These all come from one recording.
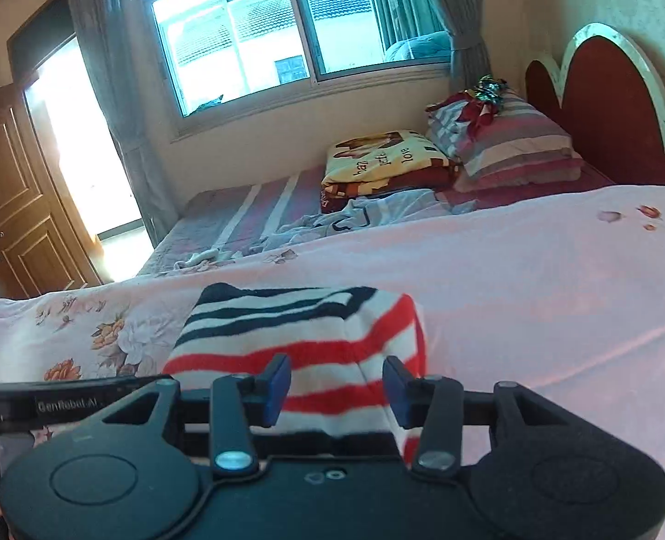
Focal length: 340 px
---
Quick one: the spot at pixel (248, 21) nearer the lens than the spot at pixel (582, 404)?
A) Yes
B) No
B) No
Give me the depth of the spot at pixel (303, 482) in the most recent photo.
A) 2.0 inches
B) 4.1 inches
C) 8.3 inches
A) 2.0 inches
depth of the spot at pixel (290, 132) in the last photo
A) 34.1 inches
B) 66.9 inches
B) 66.9 inches
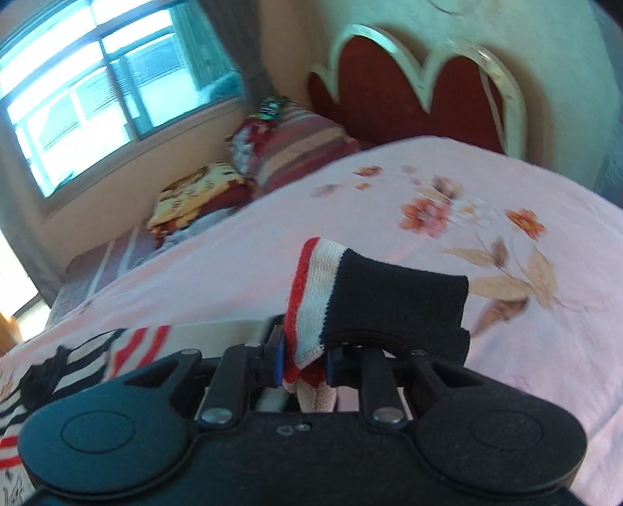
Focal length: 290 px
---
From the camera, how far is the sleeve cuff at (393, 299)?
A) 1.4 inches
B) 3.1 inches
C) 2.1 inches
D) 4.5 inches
D) 4.5 inches
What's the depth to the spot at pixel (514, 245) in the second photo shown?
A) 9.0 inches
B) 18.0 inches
A) 9.0 inches
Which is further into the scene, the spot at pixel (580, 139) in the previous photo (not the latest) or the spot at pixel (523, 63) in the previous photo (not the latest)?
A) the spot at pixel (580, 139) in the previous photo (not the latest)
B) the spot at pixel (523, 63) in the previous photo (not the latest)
B) the spot at pixel (523, 63) in the previous photo (not the latest)
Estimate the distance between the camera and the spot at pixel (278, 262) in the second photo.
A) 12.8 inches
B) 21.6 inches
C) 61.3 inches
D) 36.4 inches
A) 12.8 inches
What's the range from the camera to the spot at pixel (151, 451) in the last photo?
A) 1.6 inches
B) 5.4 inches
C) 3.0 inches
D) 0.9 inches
A) 1.6 inches
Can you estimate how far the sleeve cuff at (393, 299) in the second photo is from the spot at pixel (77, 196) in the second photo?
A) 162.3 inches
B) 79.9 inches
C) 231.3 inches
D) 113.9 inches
B) 79.9 inches
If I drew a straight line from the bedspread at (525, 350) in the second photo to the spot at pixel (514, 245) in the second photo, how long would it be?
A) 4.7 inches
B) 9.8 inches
A) 4.7 inches
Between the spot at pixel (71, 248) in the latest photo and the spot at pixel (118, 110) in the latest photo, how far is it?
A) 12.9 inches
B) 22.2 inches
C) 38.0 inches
C) 38.0 inches
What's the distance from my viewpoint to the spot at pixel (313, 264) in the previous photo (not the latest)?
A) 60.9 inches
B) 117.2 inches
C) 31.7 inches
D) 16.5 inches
D) 16.5 inches
